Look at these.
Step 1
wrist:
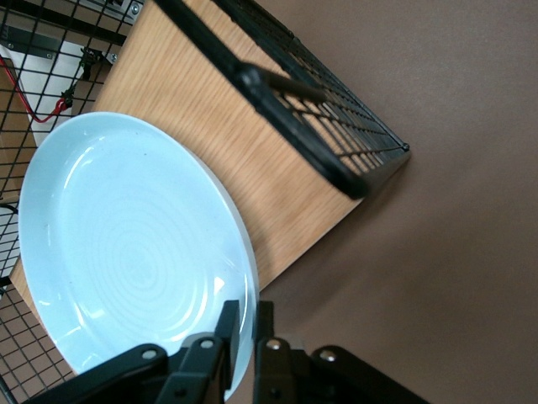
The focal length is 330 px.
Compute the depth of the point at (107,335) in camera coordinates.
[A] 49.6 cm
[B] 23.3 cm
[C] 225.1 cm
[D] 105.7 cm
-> [B]
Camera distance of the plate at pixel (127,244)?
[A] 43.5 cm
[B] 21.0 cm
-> [B]
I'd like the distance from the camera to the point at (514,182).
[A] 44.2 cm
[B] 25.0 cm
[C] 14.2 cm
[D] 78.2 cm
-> [B]
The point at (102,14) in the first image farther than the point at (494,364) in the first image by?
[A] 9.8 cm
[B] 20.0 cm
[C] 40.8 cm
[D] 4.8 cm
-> [D]
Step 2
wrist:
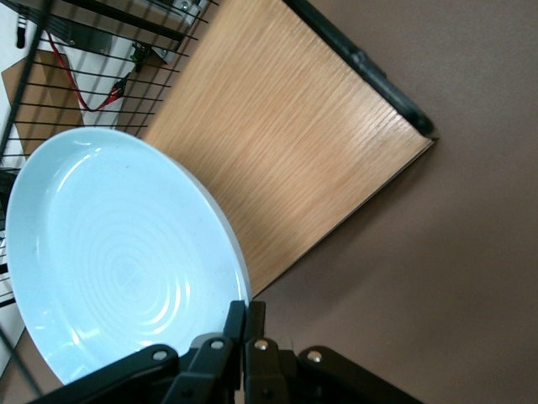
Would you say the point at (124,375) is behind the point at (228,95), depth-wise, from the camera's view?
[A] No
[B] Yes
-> [A]
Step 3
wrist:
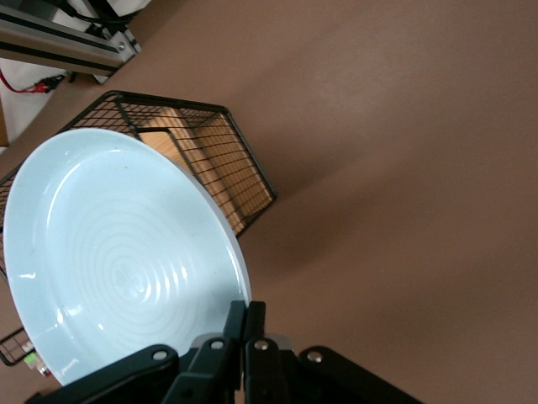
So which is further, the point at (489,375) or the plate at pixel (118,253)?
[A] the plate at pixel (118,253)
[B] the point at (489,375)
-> [B]
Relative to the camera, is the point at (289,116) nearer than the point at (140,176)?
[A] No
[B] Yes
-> [A]
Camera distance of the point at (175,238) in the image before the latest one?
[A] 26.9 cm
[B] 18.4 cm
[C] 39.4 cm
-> [B]
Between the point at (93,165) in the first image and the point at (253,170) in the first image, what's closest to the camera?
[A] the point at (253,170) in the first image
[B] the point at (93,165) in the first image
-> [A]
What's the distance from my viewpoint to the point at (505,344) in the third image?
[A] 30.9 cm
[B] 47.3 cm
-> [B]
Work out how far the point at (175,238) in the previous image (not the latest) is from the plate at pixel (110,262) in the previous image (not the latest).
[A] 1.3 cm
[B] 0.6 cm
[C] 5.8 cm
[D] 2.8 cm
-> [C]
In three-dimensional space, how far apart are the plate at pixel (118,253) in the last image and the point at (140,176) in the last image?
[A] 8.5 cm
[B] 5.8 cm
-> [B]
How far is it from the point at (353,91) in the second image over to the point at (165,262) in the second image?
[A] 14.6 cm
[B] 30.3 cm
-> [A]
